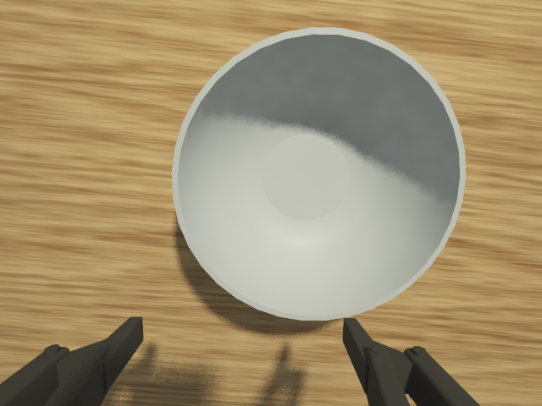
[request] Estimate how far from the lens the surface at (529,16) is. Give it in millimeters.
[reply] 183 millimeters from the camera.
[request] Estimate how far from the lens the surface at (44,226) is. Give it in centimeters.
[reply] The depth is 20.3 centimeters.
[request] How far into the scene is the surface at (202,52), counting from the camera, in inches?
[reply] Roughly 7.2 inches from the viewpoint.
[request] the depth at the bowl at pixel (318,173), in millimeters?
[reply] Depth: 195 millimeters.
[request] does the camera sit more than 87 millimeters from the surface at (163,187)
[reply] yes
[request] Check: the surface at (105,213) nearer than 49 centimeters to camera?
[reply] yes
